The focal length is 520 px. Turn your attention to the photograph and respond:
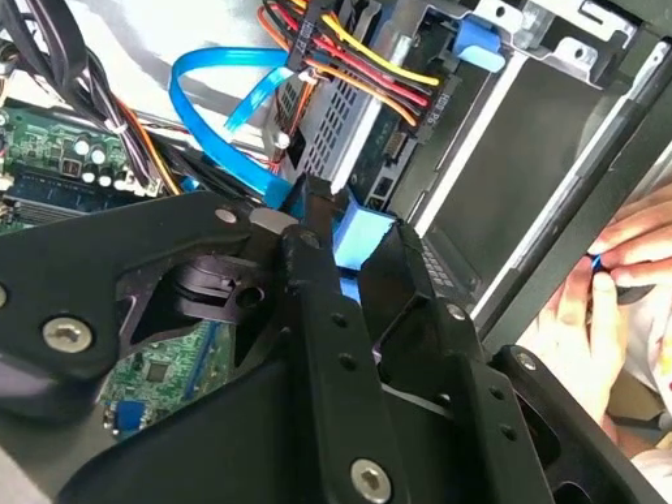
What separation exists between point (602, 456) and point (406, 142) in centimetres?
12.4

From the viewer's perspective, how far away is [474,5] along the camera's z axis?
163 mm

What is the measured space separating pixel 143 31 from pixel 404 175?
18.5 centimetres

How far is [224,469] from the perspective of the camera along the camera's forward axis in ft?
0.206

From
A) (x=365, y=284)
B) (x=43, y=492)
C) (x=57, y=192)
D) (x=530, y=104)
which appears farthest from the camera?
(x=57, y=192)

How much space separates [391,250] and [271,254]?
0.044m

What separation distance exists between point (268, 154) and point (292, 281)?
201mm

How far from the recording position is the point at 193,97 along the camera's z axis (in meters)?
0.311

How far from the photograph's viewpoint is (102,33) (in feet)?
0.914

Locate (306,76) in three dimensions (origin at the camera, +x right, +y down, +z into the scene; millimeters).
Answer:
(-14, -83, 244)

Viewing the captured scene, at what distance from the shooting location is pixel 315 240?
0.118m

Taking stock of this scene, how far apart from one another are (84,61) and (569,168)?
0.628 feet

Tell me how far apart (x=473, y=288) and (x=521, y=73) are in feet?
0.361

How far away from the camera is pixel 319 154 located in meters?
0.224

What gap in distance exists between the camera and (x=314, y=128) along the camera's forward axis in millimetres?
237

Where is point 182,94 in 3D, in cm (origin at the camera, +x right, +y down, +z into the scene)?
(-5.1, -5.2, 17.0)

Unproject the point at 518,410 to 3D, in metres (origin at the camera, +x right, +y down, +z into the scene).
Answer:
(0.032, 0.027, 0.090)

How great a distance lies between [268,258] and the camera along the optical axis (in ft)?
0.365

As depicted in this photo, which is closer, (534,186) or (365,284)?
(365,284)

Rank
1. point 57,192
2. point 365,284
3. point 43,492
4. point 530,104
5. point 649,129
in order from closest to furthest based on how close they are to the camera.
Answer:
point 43,492, point 365,284, point 649,129, point 530,104, point 57,192

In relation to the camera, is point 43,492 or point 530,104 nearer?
point 43,492

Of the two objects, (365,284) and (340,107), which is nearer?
(365,284)

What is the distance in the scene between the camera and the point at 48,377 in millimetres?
59
